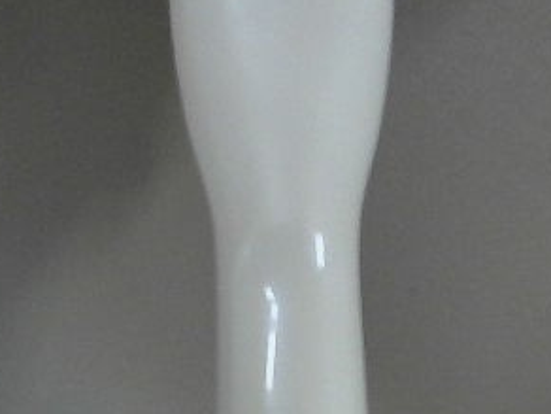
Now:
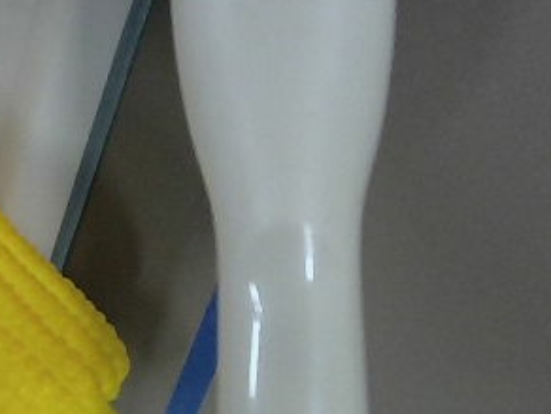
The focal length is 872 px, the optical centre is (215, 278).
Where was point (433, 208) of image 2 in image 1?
[99, 31]
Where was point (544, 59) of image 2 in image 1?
out of view
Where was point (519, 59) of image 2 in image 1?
out of view
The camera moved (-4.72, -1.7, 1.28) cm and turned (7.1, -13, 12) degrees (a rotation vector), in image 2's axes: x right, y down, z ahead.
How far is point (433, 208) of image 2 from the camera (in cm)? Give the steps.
In image 1: (99, 31)
Lens distortion: small
Corrected for the turn = (99, 31) rotated by (-7.1, 13, -12) degrees = (261, 154)
Disparity in x = 261 − 433 = -172 px
Pixels from centre = 261 − 215 = 46 px
Depth = (focal length × move right − pixels from centre × move ahead) / disparity = (872 × (-4.72) − 46 × 1.28) / (-172) = (-4115.84 − 58.88) / (-172) = -4174.72 / (-172) = 24.3 cm
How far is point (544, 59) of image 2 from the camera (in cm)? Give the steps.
In image 1: out of view, so can't triangulate
Estimated depth ≈ 22.8 cm
